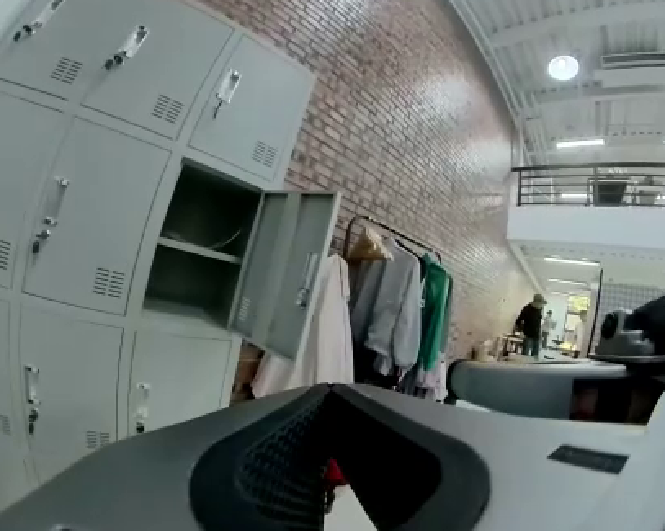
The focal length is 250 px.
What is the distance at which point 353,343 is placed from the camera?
50.68 inches

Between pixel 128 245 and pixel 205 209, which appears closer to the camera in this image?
pixel 128 245

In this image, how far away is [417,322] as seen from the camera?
114.3 cm

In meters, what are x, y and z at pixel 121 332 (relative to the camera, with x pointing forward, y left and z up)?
(0.476, 0.505, -0.164)

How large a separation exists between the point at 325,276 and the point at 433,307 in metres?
0.747

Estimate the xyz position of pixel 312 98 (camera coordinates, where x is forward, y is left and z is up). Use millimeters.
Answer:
(1203, 110, 926)

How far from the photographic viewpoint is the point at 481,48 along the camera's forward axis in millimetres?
3054

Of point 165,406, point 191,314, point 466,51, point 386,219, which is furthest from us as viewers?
point 466,51

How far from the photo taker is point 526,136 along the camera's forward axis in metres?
4.800

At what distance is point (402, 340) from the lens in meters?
1.127

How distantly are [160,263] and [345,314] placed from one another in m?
0.788

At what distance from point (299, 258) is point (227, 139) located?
385 mm

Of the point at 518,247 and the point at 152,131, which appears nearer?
the point at 152,131

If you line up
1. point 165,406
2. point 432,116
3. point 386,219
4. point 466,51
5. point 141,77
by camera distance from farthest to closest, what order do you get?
point 466,51 > point 432,116 > point 386,219 > point 165,406 > point 141,77

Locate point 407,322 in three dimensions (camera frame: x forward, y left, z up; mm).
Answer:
(1135, -359, -275)

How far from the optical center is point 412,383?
1622 millimetres

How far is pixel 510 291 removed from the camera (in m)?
4.862

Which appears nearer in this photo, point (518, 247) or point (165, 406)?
point (165, 406)

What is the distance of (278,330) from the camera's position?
585 mm

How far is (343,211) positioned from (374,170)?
406 mm

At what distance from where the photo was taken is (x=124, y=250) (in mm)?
471

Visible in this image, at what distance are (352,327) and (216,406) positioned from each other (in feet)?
2.711

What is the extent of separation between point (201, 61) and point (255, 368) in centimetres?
126.1
